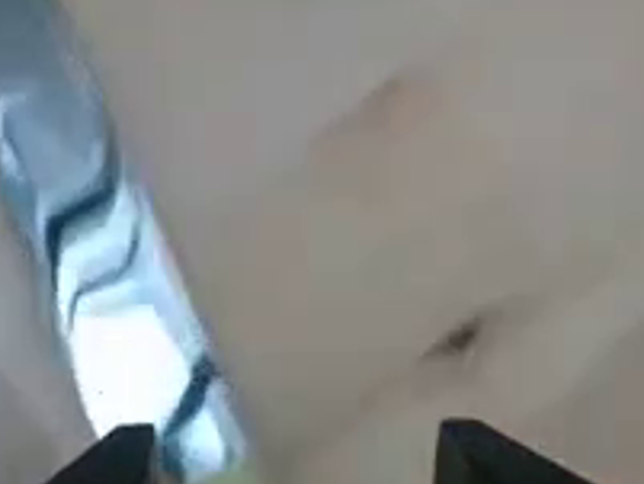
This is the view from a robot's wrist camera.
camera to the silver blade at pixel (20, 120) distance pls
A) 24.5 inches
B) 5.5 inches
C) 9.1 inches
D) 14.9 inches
B
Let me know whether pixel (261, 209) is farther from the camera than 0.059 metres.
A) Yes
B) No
A
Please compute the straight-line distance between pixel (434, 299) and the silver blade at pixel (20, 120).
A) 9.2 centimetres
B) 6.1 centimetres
B
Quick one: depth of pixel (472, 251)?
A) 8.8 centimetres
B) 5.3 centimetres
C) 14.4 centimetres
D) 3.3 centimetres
C
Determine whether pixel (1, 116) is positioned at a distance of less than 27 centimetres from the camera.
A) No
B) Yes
B
